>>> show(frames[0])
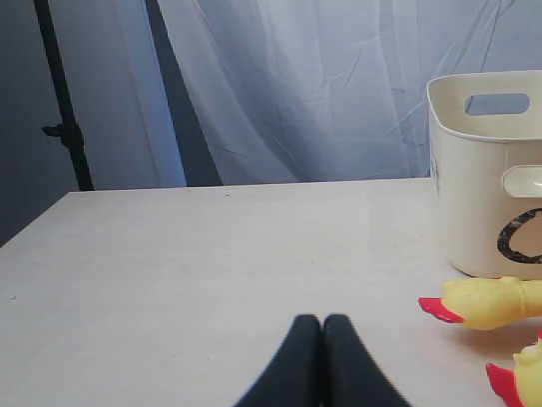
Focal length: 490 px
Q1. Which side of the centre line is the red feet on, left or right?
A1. right

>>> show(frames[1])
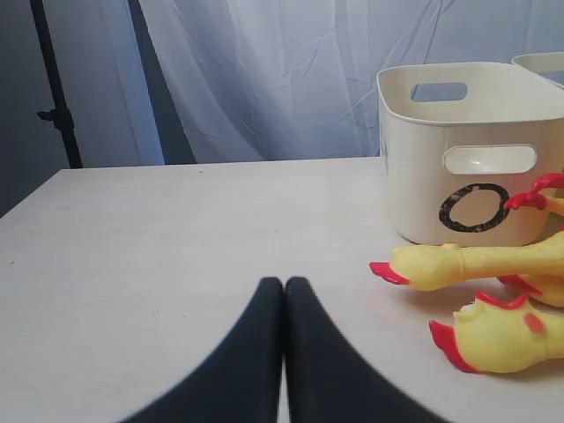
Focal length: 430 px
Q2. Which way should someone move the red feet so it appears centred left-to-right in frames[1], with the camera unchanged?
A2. left

